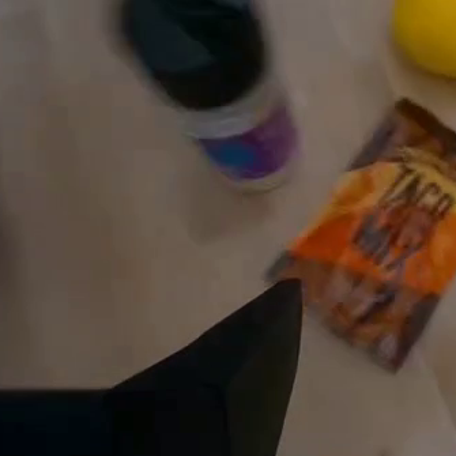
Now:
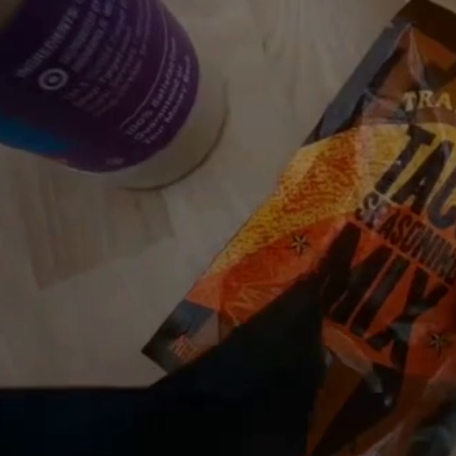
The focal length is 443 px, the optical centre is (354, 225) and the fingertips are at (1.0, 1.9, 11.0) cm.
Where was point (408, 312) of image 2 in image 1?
[403, 254]
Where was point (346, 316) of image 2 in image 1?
[372, 255]
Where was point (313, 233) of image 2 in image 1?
[354, 215]
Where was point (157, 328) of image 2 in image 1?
[270, 265]
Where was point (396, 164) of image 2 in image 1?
[395, 183]
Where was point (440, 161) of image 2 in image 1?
[417, 182]
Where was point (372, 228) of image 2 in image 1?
[383, 214]
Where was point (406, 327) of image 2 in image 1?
[402, 261]
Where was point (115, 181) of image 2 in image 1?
[248, 186]
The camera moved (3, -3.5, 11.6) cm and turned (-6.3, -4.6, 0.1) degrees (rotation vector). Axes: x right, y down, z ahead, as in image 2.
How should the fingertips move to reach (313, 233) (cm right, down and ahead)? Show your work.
In image 1: (354, 215)
Lens distortion: small
With the camera's turn undone = (354, 215) rotated by (6.3, 4.6, -0.1) degrees = (390, 166)
Parallax in x = 390 − 313 = 77 px
Pixels from centre = 390 − 354 = 36 px
Depth = (focal length × move right − pixels from centre × move ahead) ÷ parallax = (443 × 3 − 36 × 11.6) ÷ 77 = (1329 − 417.6) ÷ 77 = 911.4 ÷ 77 = 11.8 cm
Right of the camera = (x − centre x) × depth ÷ focal length = (313 − 354) × 11.8 ÷ 443 = -1.1 cm
Down from the camera = (y − centre y) × depth ÷ focal length = (233 − 225) × 11.8 ÷ 443 = 0.2 cm
From the fingertips = (right, down, depth) − fingertips = (-1.1, 0.2, 11.8) − (1.0, 1.9, 11.0) = (-2.1, -1.7, 0.8) cm
Between the fingers? maybe
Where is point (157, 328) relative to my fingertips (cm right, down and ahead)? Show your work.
In image 1: (270, 265)
Lens distortion: small
With the camera's turn undone = (270, 265) rotated by (6.3, 4.6, -0.1) degrees = (307, 216)
Parallax in x = 307 − 157 = 150 px
Pixels from centre = 307 − 354 = -47 px
Depth = (focal length × move right − pixels from centre × move ahead) ÷ parallax = (443 × 3 − (-47) × 11.6) ÷ 150 = (1329 − (-545.2)) ÷ 150 = 1874.2 ÷ 150 = 12.5 cm
Right of the camera = (x − centre x) × depth ÷ focal length = (157 − 354) × 12.5 ÷ 443 = -5.6 cm
Down from the camera = (y − centre y) × depth ÷ focal length = (328 − 225) × 12.5 ÷ 443 = 2.9 cm
From the fingertips = (right, down, depth) − fingertips = (-5.6, 2.9, 12.5) − (1.0, 1.9, 11.0) = (-6.6, 1.0, 1.5) cm
Between the fingers? no
